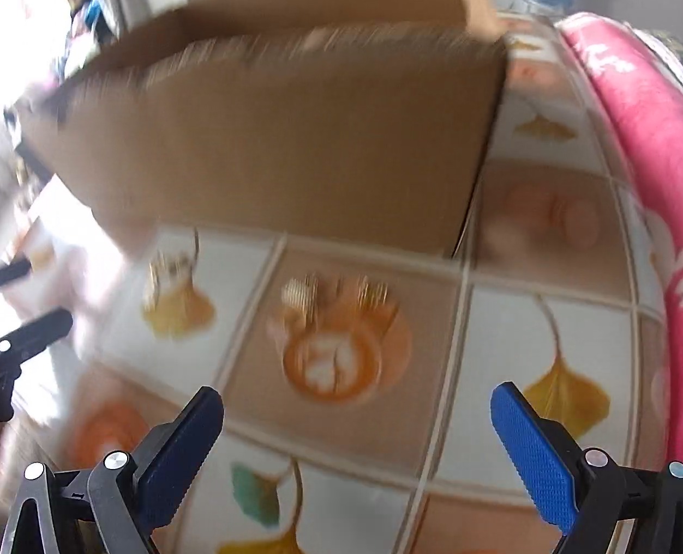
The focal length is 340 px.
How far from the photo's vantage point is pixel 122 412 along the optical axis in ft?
0.444

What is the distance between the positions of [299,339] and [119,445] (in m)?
0.112

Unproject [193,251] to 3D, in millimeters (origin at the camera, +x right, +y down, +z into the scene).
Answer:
(-86, -16, 181)

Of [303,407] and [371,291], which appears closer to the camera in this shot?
[303,407]

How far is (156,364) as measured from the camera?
14.8 cm

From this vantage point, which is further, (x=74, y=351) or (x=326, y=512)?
(x=74, y=351)

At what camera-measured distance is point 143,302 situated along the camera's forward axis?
16.8 centimetres

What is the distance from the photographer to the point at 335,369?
0.138 meters

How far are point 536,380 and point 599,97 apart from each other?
14.50 inches

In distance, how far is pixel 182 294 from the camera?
0.167 m

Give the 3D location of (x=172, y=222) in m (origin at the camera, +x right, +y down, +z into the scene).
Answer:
(-0.109, -0.036, 0.195)

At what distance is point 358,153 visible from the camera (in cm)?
11.5

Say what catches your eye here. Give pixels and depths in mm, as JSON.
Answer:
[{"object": "brown cardboard box", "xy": [283, 135], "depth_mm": 115}]

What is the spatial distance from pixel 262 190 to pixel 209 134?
0.037 metres

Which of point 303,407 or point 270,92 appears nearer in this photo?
point 270,92

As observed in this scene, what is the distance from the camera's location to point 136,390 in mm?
141

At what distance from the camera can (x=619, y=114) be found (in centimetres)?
23.0

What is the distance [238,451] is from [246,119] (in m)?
0.132
